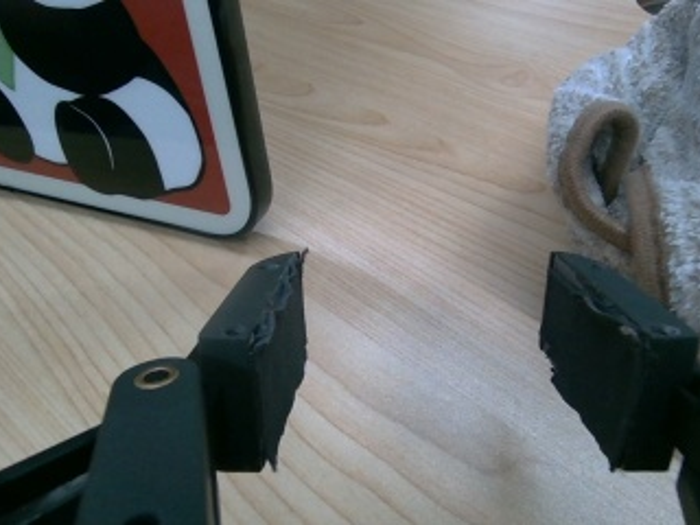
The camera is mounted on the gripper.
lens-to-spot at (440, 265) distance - 180 mm
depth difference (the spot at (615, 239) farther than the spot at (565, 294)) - 37 mm
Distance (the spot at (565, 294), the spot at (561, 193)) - 55 mm
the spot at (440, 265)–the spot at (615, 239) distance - 68 mm
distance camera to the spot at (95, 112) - 193 mm
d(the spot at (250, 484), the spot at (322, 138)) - 155 mm
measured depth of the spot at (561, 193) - 132 mm
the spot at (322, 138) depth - 233 mm
